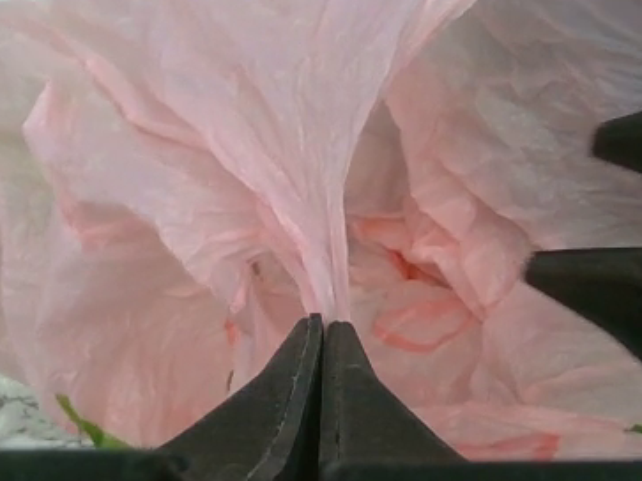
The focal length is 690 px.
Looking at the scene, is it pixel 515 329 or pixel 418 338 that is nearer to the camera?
pixel 515 329

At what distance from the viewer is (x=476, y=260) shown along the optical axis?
32.2 cm

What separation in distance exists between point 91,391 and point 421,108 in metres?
0.187

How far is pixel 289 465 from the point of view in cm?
7.6

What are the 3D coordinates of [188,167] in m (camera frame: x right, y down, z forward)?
(-0.037, -0.021, 0.199)

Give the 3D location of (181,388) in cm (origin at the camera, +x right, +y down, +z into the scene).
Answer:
(-4.8, 5.1, 24.2)

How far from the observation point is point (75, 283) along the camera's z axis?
21.7 cm

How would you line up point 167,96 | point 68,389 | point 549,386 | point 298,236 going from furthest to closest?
point 549,386 > point 68,389 > point 167,96 > point 298,236

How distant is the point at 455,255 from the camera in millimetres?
326

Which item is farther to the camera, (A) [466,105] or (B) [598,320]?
(A) [466,105]

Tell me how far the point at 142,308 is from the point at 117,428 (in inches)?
1.66

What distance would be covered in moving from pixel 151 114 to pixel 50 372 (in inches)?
3.53

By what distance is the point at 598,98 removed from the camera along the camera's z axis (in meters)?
0.271

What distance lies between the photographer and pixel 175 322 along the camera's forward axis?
0.774 ft

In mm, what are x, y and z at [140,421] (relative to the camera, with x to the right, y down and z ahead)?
(-61, 62, 237)

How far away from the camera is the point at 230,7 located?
21.1 centimetres

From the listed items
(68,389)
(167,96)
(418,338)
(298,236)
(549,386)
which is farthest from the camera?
(418,338)

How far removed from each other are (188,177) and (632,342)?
13.1 cm

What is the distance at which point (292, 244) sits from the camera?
0.174 metres

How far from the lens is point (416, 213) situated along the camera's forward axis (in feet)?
1.106

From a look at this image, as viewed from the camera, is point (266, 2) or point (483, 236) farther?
point (483, 236)

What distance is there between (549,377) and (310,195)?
17.7cm

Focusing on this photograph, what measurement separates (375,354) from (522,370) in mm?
75
